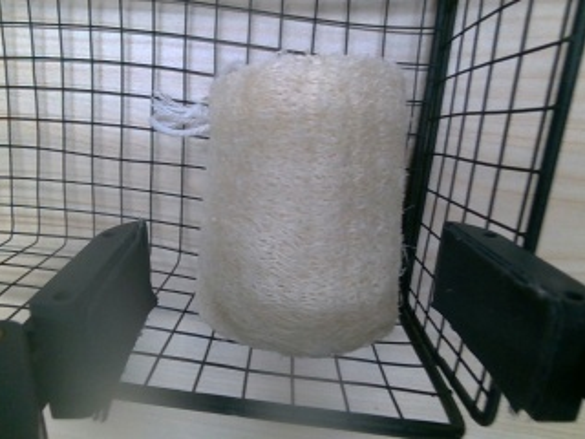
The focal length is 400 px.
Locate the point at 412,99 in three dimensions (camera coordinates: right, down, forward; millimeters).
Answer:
(46, -46, 157)

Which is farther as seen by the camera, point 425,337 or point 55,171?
point 55,171

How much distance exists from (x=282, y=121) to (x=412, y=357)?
0.129 metres

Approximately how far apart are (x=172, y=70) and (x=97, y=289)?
115 mm

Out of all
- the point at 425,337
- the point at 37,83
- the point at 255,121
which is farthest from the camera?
the point at 37,83

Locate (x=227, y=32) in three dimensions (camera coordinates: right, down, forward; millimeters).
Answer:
(-26, -73, 153)

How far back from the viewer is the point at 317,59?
10.0cm

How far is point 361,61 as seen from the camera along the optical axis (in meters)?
0.103

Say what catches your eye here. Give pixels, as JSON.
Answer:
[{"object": "black wire basket", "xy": [8, 138]}]

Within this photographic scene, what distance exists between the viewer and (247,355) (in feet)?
0.598

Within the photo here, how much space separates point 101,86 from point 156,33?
0.032 metres

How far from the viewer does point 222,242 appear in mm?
111

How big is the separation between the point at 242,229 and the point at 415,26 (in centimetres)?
10.5

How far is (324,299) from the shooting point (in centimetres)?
10.5

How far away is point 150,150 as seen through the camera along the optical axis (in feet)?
0.538

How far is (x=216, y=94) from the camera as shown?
0.111 metres

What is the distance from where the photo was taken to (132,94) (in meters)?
0.158

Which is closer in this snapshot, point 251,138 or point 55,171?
point 251,138
